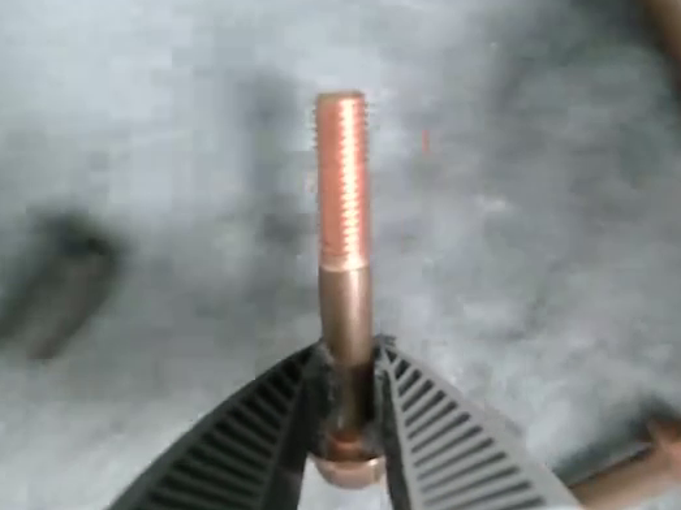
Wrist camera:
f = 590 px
For my depth test, please say which of the dark sleeve located at (52, 289) and the copper bolt located at (343, 249) is the farther object.
Options: the dark sleeve | the copper bolt
the dark sleeve
What depth would a depth sensor at the camera report for the surface at (434, 176)?
Options: 8.3 centimeters | 12.6 centimeters
12.6 centimeters
For the log: distance between the surface at (113, 289) and the dark sleeve located at (52, 289)?
Options: 1.6 centimeters | 3.0 centimeters
1.6 centimeters
Looking at this photo, what's the depth of the surface at (113, 289)?
Options: 35.1 centimeters | 9.0 centimeters | 14.2 centimeters | 22.3 centimeters
14.2 centimeters
I need to know if the surface at (647, 189) is closer than 5 centimeters to the camera.
Options: No | Yes
No
What depth does the camera see the surface at (29, 141) at?
Options: 3.2 centimeters | 6.5 centimeters | 27.3 centimeters | 13.3 centimeters
13.3 centimeters
What is the depth value of the surface at (337, 43)?
Options: 8.2 centimeters | 12.0 centimeters
12.0 centimeters
